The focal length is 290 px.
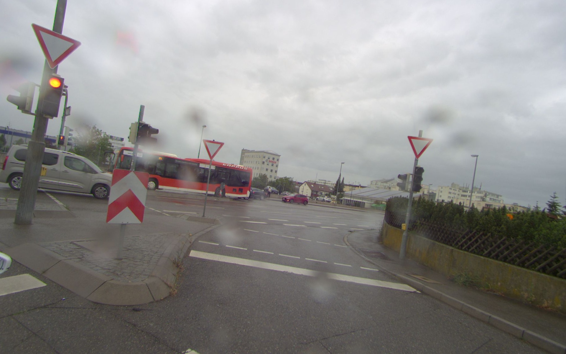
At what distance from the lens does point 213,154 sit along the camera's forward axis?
37.0 ft

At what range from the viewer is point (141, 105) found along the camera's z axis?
8.25 m

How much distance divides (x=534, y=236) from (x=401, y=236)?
197 inches

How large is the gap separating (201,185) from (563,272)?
23.5 m

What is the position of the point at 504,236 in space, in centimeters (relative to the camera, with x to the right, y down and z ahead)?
(518, 116, 685)

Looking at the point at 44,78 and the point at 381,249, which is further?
the point at 381,249

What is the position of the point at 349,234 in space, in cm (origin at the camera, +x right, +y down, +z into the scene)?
(360, 259, 1597)

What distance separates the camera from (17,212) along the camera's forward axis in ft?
22.4

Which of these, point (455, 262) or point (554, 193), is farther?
point (554, 193)

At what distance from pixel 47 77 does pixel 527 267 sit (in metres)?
11.0

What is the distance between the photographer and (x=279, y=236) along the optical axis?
35.4 feet

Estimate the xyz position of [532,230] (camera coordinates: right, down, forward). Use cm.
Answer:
(550, 98, 645)

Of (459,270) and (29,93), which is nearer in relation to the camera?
(29,93)

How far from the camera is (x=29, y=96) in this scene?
5840mm

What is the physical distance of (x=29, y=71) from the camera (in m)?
5.90

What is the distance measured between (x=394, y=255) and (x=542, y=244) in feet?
16.4

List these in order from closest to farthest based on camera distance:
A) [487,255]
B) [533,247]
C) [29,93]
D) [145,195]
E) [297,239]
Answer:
[145,195] → [29,93] → [533,247] → [487,255] → [297,239]

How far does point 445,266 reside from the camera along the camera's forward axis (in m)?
8.13

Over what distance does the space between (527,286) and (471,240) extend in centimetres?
175

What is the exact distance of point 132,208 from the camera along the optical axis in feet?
13.8

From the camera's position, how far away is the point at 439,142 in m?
9.73

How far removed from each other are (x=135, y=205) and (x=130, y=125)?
502 centimetres

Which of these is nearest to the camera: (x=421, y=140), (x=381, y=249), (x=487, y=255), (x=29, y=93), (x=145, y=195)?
(x=145, y=195)
